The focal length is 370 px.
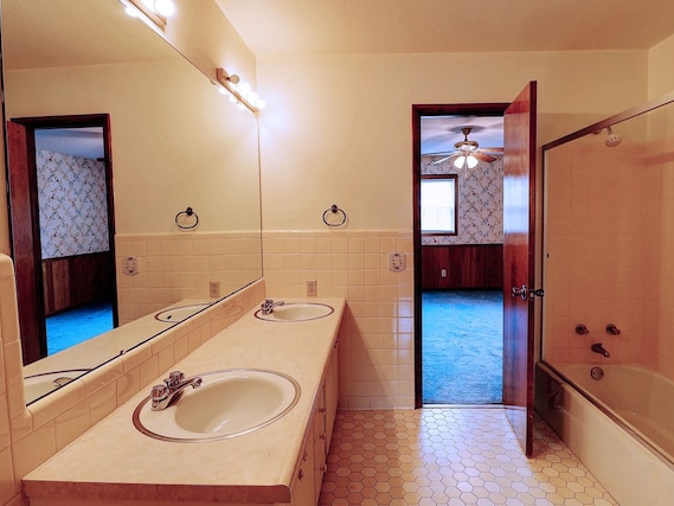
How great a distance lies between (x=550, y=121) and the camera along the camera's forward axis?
7.66ft

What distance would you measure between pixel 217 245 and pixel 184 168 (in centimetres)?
44

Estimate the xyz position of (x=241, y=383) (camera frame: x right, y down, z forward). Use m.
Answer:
(-0.32, 0.43, 1.22)

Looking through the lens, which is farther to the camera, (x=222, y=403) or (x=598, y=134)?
(x=598, y=134)

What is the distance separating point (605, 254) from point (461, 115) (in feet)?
4.41

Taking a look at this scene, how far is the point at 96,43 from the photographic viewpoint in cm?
109

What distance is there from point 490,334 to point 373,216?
2550mm

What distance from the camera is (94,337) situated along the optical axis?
3.44 feet

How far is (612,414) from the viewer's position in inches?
68.3

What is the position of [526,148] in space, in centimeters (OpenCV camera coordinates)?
(100, -55, 189)

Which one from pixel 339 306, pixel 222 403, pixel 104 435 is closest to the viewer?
pixel 104 435

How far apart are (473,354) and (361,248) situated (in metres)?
1.88

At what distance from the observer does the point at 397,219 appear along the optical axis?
239 cm

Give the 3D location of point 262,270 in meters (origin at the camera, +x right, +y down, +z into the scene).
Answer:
(-0.50, 0.12, 2.46)

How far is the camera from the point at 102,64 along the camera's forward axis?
43.2 inches

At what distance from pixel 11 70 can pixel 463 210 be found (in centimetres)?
641

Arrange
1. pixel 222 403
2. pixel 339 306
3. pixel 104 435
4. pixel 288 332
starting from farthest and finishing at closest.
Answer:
pixel 339 306 → pixel 288 332 → pixel 222 403 → pixel 104 435

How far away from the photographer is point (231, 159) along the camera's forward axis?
6.70 feet

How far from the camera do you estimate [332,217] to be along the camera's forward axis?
2.44m

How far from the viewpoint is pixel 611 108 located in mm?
2306

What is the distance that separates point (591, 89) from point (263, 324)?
98.5 inches

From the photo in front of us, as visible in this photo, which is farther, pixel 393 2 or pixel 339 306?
pixel 339 306

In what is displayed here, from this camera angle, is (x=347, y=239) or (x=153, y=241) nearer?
(x=153, y=241)
